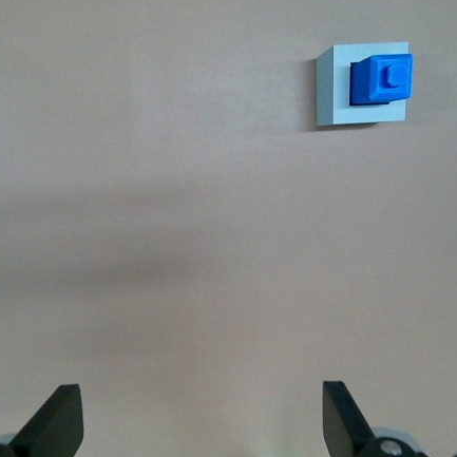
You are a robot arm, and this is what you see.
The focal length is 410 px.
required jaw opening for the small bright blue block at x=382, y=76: 2.0 in
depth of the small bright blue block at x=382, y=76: 17.2 in
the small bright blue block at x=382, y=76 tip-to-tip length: 2.8 in
